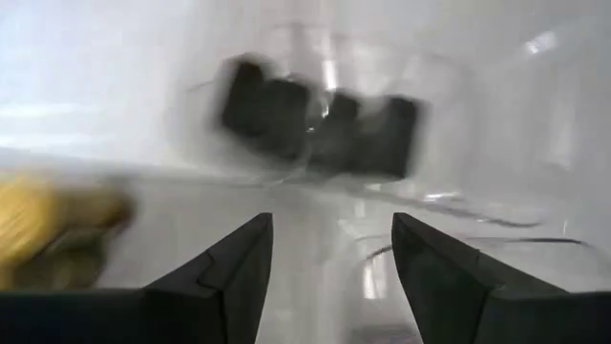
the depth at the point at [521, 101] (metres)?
~0.299 metres
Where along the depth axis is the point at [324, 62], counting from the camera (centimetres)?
~29.4 centimetres
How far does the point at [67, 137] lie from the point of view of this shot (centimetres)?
~28.2 centimetres
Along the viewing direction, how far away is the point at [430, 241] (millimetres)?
~81 millimetres
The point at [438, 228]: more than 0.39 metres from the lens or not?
no
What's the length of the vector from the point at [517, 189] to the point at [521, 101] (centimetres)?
~8.6 centimetres
